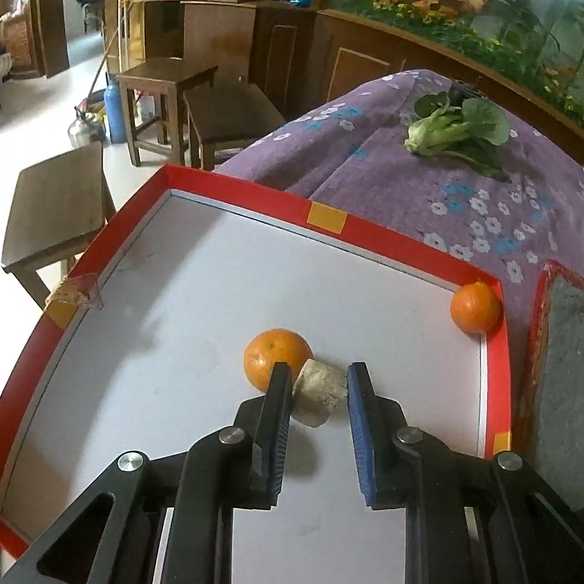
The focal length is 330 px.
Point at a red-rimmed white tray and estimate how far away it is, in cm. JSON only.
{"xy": [206, 260], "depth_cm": 20.1}
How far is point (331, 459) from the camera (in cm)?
15.2
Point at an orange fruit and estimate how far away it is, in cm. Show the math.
Position in the image: (274, 345)
Edge pixels: (254, 387), (293, 332)
Size in the image = √((293 - 254)² + (387 - 332)²) = 67 px
Actual size ≈ 3.2 cm
Depth = focal length × actual size / size in the image = 330 × 3.2 / 67 = 15.8 cm
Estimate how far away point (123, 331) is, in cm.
16.3
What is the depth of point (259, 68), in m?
1.206
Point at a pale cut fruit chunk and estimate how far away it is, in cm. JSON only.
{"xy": [320, 386], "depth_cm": 11.9}
